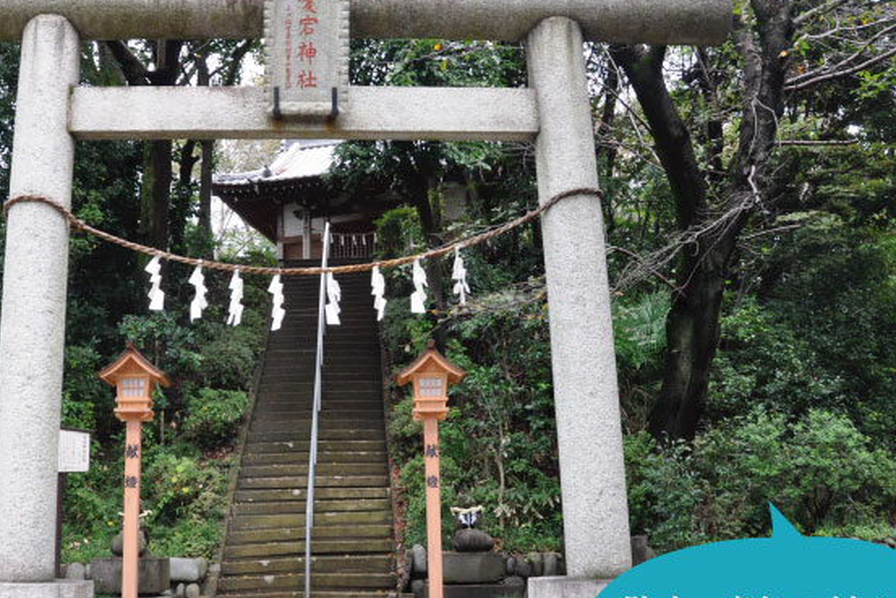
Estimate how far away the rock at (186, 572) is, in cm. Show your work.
Edges: (169, 570), (207, 570)
True span ≈ 40.4 cm
Span in pixels = 207 - 169 = 38 px
Focal length ≈ 850 px
Depth = focal length × true span / span in pixels = 850 × 40.4 / 38 = 903.7 cm
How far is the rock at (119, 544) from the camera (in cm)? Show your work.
Edges: (110, 542), (148, 542)
True span ≈ 37.9 cm
Span in pixels = 148 - 110 = 38 px
Depth = focal length × true span / span in pixels = 850 × 37.9 / 38 = 847.8 cm
